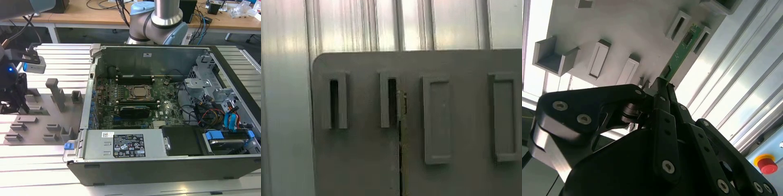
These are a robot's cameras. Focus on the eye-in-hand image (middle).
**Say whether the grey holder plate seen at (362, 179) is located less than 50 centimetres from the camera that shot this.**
Yes

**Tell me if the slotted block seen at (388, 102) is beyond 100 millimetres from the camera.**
Yes

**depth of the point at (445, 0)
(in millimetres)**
265 millimetres

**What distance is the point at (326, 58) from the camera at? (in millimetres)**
254 millimetres

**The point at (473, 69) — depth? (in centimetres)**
25.8 centimetres

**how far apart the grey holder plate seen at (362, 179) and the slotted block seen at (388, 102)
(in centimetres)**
5.6 centimetres

